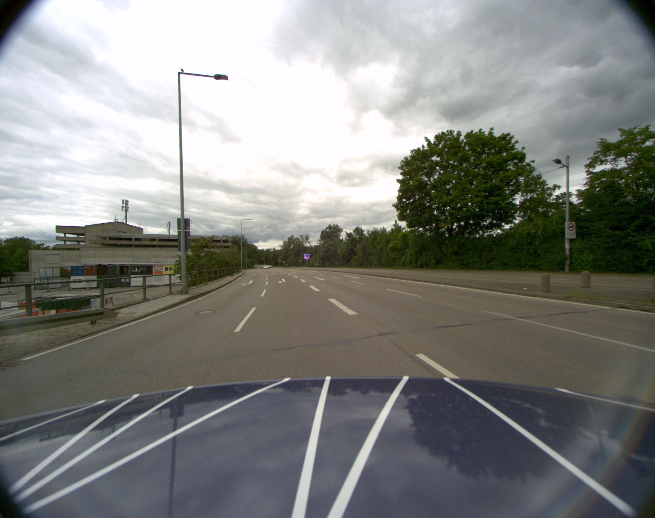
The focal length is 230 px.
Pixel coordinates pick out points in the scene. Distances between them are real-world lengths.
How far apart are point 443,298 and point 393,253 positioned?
27.9 metres

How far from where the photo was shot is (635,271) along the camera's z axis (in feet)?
52.7

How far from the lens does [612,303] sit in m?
6.63

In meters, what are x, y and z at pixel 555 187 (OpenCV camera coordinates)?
(19.03, -6.25, 19.32)

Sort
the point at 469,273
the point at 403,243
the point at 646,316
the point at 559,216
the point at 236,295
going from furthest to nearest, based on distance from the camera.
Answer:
the point at 403,243 → the point at 469,273 → the point at 559,216 → the point at 236,295 → the point at 646,316

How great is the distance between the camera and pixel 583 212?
1733 cm

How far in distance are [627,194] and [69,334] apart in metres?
26.5

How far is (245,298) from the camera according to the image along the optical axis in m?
11.7

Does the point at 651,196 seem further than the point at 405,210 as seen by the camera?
No

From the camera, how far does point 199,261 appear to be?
1080 inches

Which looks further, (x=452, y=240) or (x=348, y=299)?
(x=452, y=240)

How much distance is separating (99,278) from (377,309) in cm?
7947

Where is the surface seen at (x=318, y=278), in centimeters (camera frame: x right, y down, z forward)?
(-106, 166, 2330)

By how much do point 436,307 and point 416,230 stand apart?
2719 centimetres

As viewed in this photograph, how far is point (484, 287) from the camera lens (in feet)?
37.5

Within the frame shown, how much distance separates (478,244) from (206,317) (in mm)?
25519

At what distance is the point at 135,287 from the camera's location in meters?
58.0

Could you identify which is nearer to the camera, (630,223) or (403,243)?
(630,223)

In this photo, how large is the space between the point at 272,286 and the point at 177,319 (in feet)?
30.8

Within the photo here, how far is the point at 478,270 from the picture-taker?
2438 cm

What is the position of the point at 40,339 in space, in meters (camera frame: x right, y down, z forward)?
(-6.69, 1.80, 5.34)

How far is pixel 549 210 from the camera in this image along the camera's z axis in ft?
67.9

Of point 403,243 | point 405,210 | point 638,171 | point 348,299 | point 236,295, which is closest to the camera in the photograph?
point 348,299
